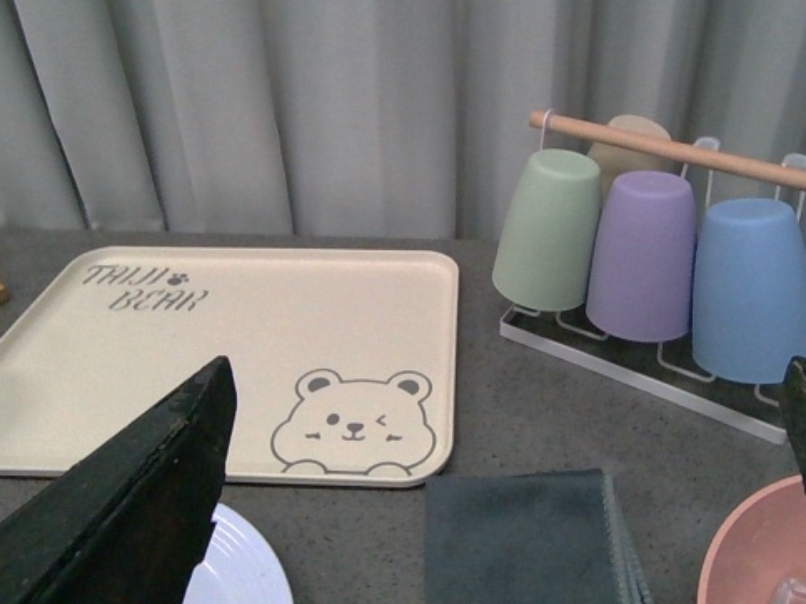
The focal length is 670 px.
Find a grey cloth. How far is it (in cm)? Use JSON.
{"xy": [523, 546], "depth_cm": 38.7}
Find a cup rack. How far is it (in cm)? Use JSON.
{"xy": [663, 371], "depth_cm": 51.2}
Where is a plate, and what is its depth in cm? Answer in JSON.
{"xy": [241, 579], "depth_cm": 35.2}
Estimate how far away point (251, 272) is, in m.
0.66
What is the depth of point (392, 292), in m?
0.62
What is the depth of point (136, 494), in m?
0.07
